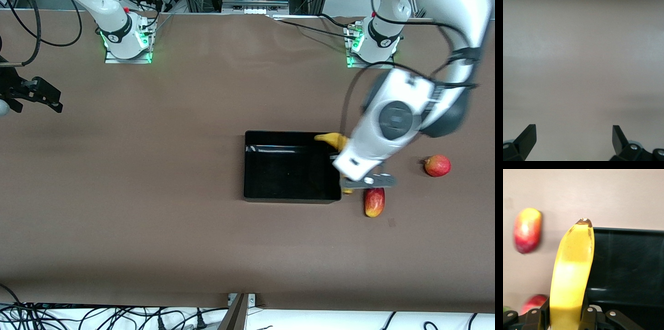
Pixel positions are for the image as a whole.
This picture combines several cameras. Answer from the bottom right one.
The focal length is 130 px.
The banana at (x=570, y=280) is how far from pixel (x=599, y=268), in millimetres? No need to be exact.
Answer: 265 mm
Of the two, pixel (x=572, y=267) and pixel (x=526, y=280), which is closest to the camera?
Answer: pixel (x=572, y=267)
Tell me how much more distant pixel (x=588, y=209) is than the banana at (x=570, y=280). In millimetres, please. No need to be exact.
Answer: 223 mm
